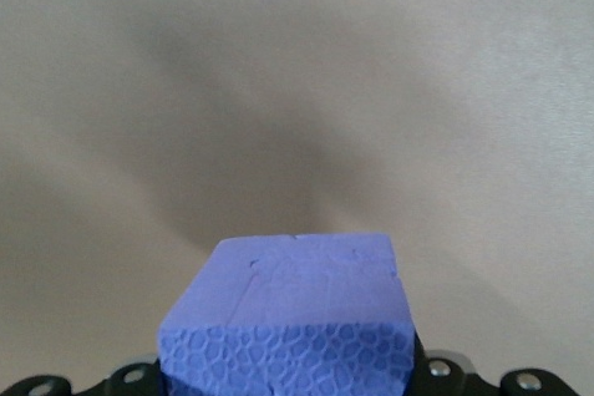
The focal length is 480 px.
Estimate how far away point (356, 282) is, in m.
0.128
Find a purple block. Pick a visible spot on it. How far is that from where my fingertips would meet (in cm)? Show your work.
Where the fingertips would meet: at (302, 321), depth ~ 16.4 cm
Purple block: at (288, 340), depth ~ 10.6 cm
Ahead = object depth - fingertip depth = 10.6 - 16.4 = -5.8 cm
Right of the fingertips ~ 0.1 cm
Down from the fingertips ~ -1.7 cm
Straight-line distance = sqrt(ahead**2 + right**2 + down**2) = sqrt((-5.8)**2 + 0.1**2 + (-1.7)**2) = 6.0 cm
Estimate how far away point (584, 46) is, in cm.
20.6
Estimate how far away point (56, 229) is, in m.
0.268
